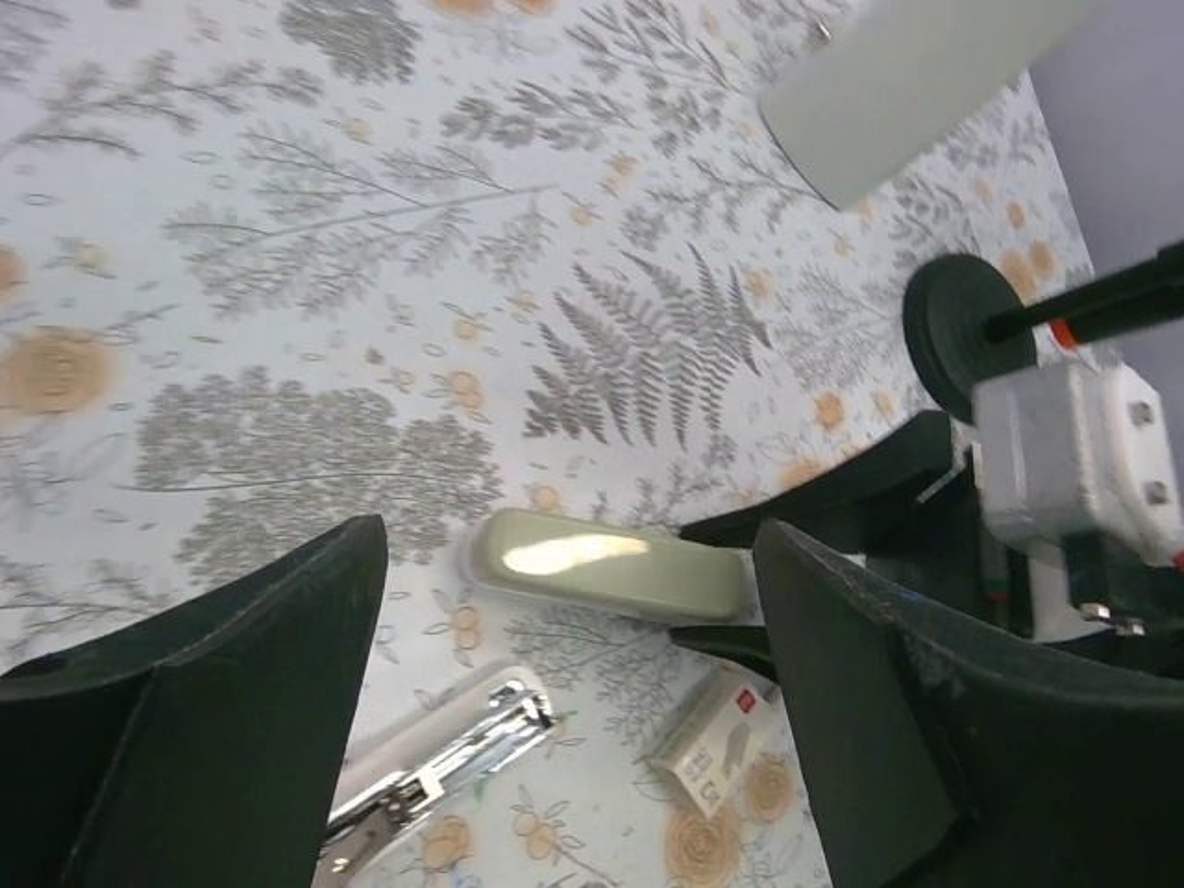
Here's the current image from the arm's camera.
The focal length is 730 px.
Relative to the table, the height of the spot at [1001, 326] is 3.0 cm.
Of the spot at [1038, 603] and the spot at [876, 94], the spot at [876, 94] is lower.
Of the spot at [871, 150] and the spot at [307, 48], the spot at [871, 150] is higher.
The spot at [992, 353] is 1.8 cm above the table.
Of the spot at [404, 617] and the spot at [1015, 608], the spot at [1015, 608] is higher.
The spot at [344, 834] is 3.3 cm above the table.
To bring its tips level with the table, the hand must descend 14.6 cm.
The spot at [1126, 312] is 9.1 cm above the table.
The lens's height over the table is 27.9 cm.
